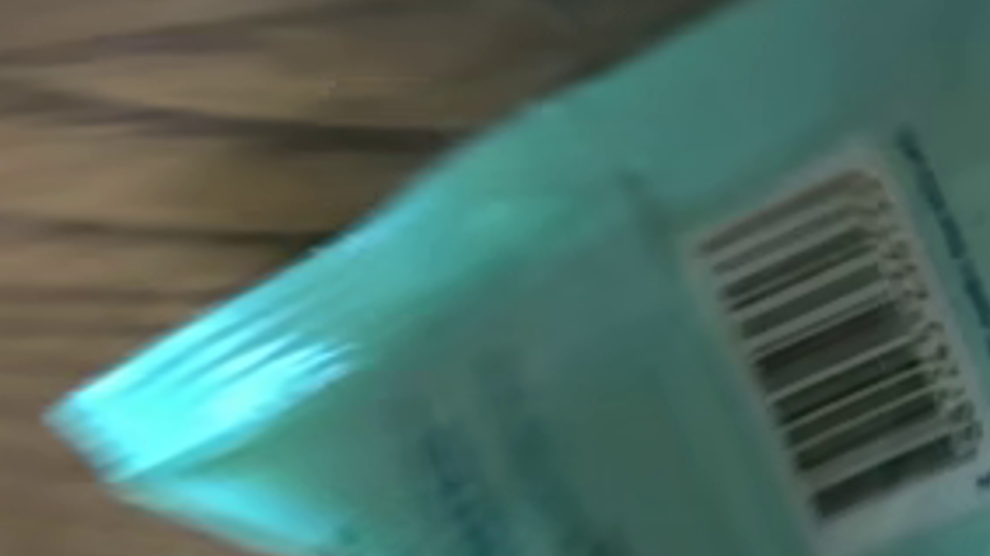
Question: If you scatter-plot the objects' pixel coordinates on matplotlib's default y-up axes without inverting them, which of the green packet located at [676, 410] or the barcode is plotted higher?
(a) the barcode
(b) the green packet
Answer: b

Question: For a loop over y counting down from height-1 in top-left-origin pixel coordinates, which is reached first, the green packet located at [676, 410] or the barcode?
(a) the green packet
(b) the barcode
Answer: a

